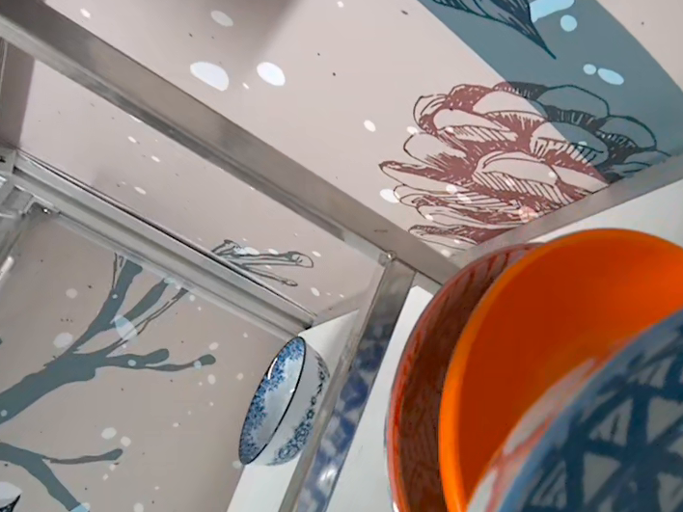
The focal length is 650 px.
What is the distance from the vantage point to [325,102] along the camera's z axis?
51.4cm

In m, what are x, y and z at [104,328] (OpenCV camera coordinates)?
(-0.271, 0.082, 0.834)

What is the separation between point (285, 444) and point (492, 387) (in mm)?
441

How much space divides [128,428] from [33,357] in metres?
0.128

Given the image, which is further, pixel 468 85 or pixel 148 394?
pixel 148 394

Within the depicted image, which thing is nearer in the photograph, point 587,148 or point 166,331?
point 587,148

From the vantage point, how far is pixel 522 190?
48.8 cm

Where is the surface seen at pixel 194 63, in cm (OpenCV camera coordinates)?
(-11.1, -14.3, 54.6)

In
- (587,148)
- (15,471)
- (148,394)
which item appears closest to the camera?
(587,148)

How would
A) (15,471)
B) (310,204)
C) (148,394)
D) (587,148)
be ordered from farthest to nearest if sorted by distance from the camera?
(148,394)
(15,471)
(587,148)
(310,204)

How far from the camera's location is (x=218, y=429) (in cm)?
85.8

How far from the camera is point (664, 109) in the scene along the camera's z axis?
36.5 cm

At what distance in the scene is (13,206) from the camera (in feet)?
2.628

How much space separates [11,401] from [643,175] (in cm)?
69.8

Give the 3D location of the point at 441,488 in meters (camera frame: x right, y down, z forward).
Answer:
(0.028, 0.058, 0.171)

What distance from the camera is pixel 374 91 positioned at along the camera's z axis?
478 mm

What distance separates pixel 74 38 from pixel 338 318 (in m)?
0.620

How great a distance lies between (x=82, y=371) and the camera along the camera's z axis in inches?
32.11

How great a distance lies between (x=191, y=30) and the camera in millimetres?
514

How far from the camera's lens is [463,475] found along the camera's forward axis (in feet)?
0.514

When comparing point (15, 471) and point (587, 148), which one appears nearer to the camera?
point (587, 148)

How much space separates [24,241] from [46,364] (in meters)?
0.136

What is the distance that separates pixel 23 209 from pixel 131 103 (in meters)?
0.644
